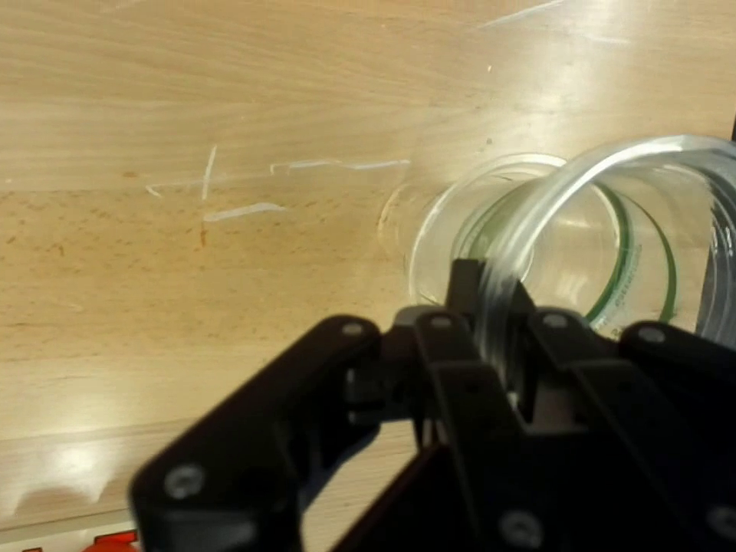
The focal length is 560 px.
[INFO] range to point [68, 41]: 25.9 cm
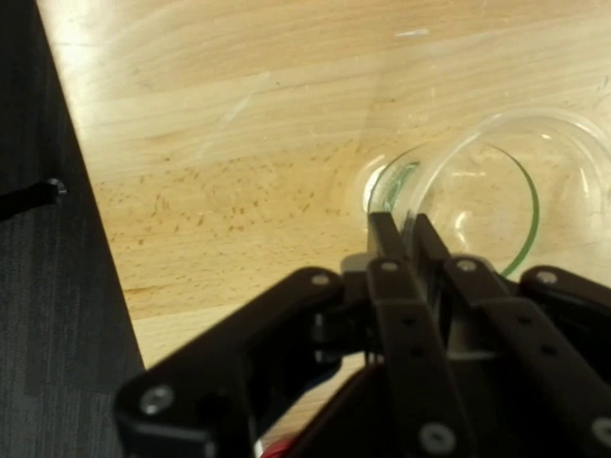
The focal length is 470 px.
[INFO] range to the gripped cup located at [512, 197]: 26.3 cm
